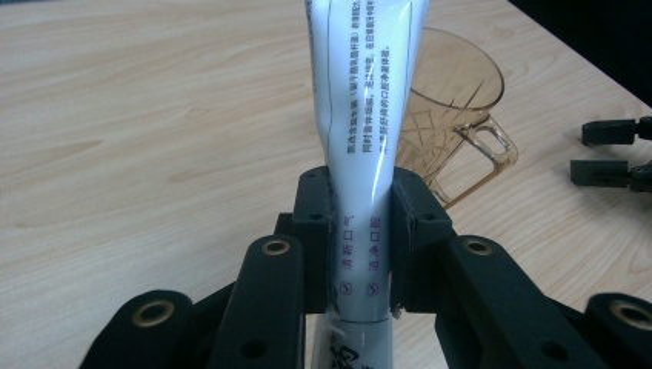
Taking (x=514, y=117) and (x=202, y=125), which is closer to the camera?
(x=202, y=125)

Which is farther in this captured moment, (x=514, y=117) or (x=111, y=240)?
(x=514, y=117)

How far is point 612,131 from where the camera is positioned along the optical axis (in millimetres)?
322

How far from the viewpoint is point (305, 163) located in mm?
271

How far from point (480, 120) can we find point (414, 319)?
0.13 m

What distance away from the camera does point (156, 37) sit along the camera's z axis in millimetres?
325

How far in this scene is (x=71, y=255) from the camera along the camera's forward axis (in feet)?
0.66

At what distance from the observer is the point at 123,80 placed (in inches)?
11.27

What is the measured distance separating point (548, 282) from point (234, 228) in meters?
0.24

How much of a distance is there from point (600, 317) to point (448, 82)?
0.22 metres

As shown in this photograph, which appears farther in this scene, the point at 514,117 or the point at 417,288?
the point at 514,117

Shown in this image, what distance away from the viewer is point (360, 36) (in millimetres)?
85

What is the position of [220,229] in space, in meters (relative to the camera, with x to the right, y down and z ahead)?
(-0.072, 0.031, 0.227)

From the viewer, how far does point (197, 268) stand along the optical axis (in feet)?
0.69

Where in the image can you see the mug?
[452, 100]

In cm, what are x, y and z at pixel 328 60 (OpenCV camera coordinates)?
(0.1, -3.3, 8.8)

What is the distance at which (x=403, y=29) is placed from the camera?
86mm

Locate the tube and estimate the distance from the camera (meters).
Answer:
(368, 100), 0.088 meters
